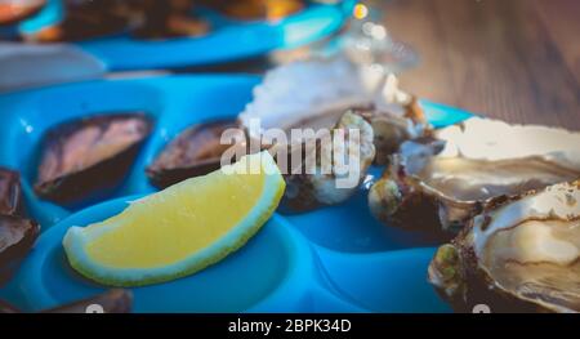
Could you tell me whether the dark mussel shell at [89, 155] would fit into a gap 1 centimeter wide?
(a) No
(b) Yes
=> (a) No
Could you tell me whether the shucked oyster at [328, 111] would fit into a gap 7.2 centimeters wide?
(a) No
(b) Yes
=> (b) Yes
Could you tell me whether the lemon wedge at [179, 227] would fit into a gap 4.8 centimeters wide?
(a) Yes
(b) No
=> (a) Yes
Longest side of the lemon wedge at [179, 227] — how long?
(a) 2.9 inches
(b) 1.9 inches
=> (a) 2.9 inches
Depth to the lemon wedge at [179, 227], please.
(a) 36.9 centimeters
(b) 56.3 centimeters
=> (a) 36.9 centimeters
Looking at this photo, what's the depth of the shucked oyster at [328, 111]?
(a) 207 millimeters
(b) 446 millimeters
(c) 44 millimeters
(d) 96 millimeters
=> (b) 446 millimeters
